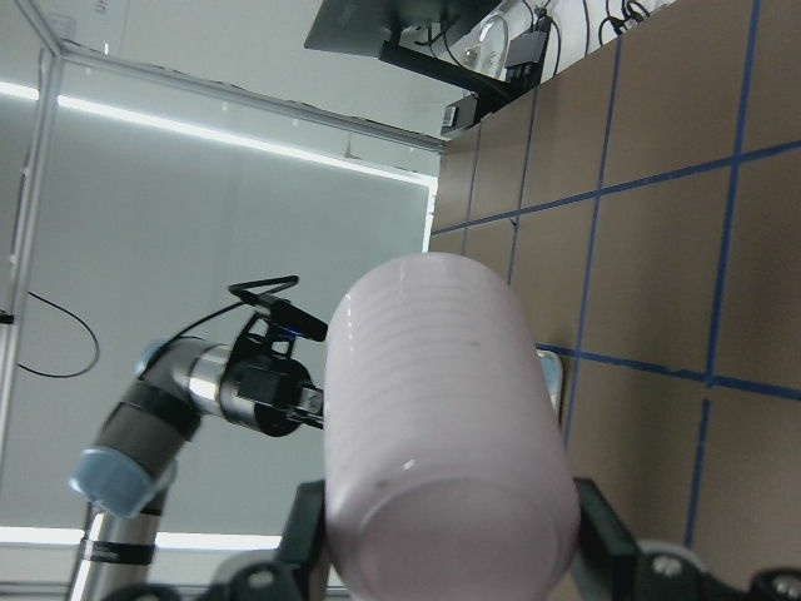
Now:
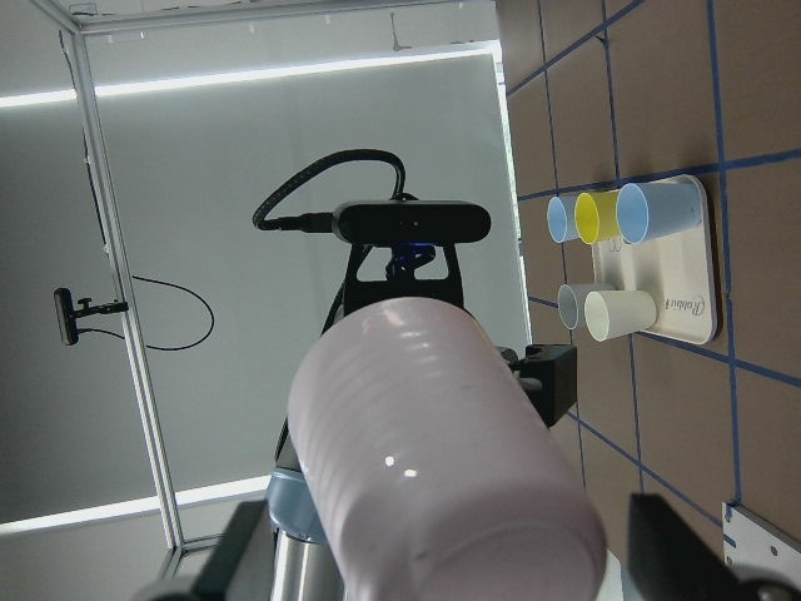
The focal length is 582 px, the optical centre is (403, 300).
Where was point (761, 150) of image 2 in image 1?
[605, 352]
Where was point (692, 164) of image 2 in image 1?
[557, 345]
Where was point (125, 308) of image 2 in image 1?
[10, 322]
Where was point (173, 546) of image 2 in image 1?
out of view
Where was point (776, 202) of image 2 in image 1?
[608, 395]
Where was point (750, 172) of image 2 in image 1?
[595, 366]
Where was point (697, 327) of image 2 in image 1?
hidden
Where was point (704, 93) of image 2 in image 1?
[576, 293]
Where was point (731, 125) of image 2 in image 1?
[589, 326]
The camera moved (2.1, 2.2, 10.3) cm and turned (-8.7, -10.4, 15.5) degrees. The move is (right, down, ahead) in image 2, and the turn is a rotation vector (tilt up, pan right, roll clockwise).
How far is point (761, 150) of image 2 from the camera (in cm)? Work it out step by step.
Same point in image 1: (605, 352)
Lens distortion: small
With the camera's turn undone = (605, 352) rotated by (8.7, 10.4, -15.5) degrees = (728, 189)
Disparity in y = 189 − 150 = 39 px
Pixels from centre = 189 − 300 = -111 px
Depth = (focal length × move down − pixels from centre × move ahead) ÷ disparity = (582 × 2.2 − (-111) × 10.3) ÷ 39 = (1280.4 − (-1143.3)) ÷ 39 = 2423.7 ÷ 39 = 62.1 cm
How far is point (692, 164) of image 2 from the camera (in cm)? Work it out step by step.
Same point in image 1: (557, 345)
Lens distortion: small
With the camera's turn undone = (557, 345) rotated by (8.7, 10.4, -15.5) degrees = (672, 196)
Disparity in y = 196 − 164 = 32 px
Pixels from centre = 196 − 300 = -104 px
Depth = (focal length × move down − pixels from centre × move ahead) ÷ disparity = (582 × 2.2 − (-104) × 10.3) ÷ 32 = (1280.4 − (-1071.2)) ÷ 32 = 2351.6 ÷ 32 = 73.5 cm
